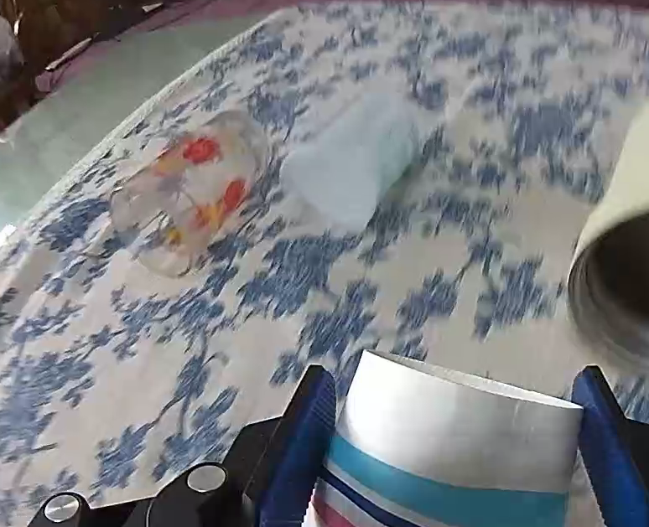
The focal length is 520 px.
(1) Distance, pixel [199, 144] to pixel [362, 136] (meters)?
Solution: About 0.103 m.
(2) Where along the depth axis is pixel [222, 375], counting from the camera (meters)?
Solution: Close to 0.251 m.
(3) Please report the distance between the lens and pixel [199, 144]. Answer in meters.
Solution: Roughly 0.311 m from the viewpoint.
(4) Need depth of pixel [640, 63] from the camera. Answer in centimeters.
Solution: It's roughly 37.1 cm from the lens.
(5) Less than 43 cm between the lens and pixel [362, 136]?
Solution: yes
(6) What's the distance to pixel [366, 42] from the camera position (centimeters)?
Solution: Close to 52.3 cm.
